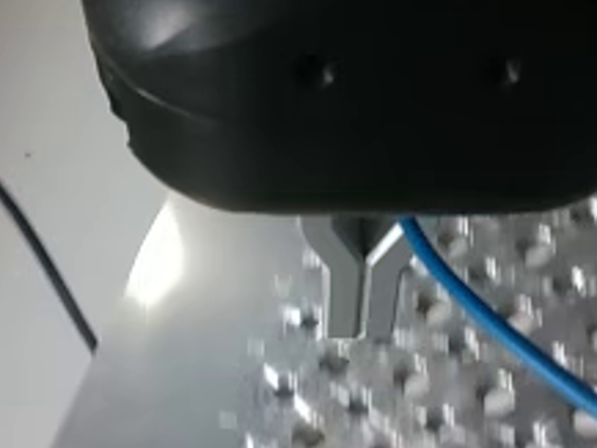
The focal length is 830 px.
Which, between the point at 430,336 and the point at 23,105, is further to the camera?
the point at 23,105

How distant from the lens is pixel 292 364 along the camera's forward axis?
0.21 meters

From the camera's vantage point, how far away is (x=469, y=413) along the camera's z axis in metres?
0.19

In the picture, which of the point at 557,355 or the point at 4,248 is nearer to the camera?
the point at 557,355

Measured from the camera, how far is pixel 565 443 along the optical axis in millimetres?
175

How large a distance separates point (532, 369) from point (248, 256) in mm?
85

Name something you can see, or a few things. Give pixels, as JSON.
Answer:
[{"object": "blue cable", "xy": [590, 399]}]

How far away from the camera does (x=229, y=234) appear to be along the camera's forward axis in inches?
9.41

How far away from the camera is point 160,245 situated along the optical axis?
0.25 meters

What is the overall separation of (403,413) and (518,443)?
2.7 centimetres

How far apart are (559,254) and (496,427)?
0.04 m

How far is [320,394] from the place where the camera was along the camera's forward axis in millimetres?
202

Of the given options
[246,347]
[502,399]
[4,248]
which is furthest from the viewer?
[4,248]

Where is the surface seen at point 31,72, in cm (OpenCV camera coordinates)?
(-45.5, -25.7, 145.1)

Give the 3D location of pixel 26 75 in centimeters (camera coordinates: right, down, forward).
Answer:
(-46.6, -25.3, 145.3)

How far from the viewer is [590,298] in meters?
0.19

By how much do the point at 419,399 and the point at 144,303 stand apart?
3.42 inches

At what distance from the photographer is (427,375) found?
0.20 m
